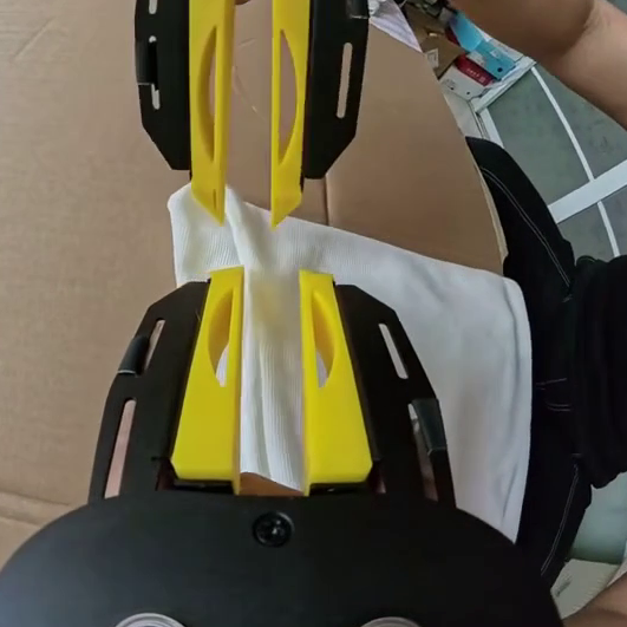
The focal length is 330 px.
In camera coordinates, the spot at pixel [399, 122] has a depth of 500mm.
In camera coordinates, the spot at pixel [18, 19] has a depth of 230mm.
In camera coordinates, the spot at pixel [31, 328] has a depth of 217mm.
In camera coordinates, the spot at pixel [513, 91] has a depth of 2208mm.
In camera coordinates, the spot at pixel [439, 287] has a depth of 374mm.
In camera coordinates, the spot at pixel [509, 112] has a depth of 2300mm.
